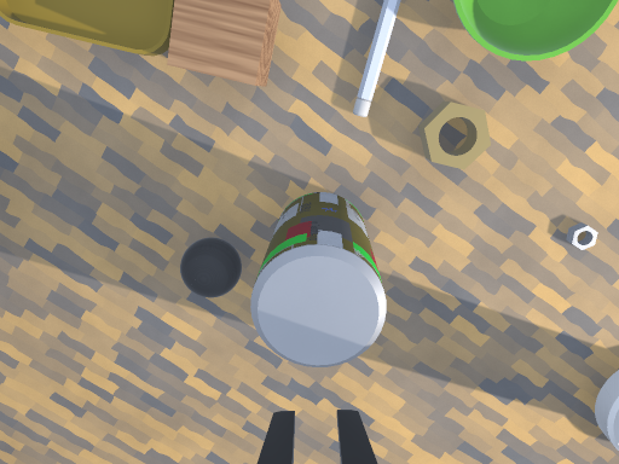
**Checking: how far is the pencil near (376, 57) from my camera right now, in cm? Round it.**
28 centimetres

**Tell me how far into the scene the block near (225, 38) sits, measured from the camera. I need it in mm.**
244 millimetres

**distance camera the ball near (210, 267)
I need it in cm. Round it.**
30 centimetres

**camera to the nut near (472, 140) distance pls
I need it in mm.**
292 millimetres

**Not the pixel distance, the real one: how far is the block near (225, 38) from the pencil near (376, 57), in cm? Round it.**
10 centimetres

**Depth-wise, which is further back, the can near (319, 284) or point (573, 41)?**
point (573, 41)

